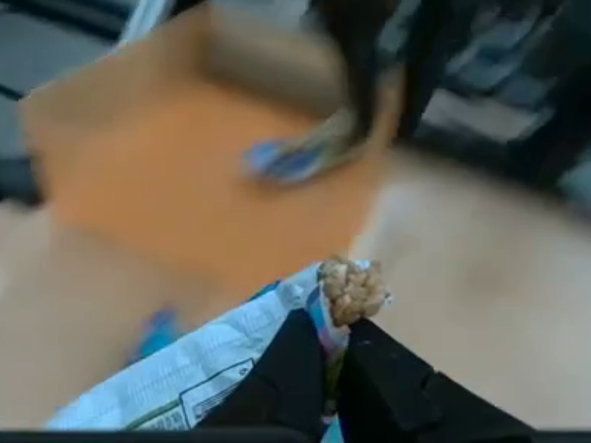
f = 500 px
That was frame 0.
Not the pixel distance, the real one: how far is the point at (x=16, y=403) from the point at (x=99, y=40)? 38.5 cm
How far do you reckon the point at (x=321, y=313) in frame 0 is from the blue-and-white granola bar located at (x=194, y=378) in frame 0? 3.0 cm
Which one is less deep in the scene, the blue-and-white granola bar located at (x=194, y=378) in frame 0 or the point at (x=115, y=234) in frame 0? the blue-and-white granola bar located at (x=194, y=378) in frame 0
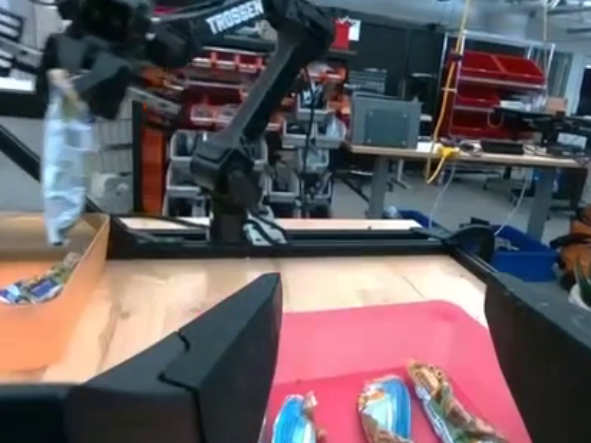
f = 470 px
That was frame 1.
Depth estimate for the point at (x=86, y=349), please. 46.3 cm
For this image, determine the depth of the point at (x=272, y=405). 39.9 cm
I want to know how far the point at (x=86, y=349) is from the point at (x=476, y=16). 541.4 cm
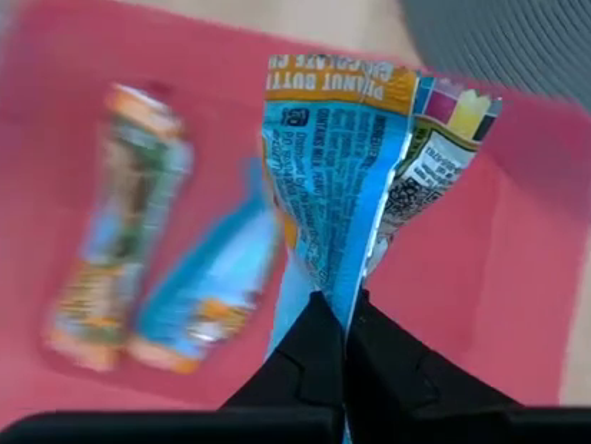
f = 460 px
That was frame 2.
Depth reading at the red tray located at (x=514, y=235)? 25.2 cm
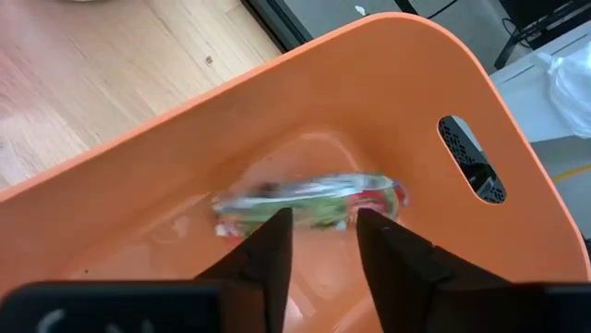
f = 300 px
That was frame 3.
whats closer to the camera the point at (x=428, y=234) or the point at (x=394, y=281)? the point at (x=394, y=281)
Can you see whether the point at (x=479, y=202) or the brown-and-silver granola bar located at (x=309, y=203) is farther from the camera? the brown-and-silver granola bar located at (x=309, y=203)
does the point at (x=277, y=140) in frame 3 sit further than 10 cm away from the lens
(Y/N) Y
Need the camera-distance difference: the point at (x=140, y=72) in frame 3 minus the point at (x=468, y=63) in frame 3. 7.1 cm
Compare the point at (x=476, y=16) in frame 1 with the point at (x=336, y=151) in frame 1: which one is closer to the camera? the point at (x=336, y=151) in frame 1
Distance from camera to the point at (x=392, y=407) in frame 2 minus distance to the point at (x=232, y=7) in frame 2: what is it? -18.9 cm
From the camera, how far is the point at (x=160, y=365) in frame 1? 6.6 cm
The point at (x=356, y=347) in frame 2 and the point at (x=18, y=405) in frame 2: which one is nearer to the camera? the point at (x=356, y=347) in frame 2
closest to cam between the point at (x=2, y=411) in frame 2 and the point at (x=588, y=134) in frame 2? the point at (x=588, y=134) in frame 2
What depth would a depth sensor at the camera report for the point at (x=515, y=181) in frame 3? 15.4 cm
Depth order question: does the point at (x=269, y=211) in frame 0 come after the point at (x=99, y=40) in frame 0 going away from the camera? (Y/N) N
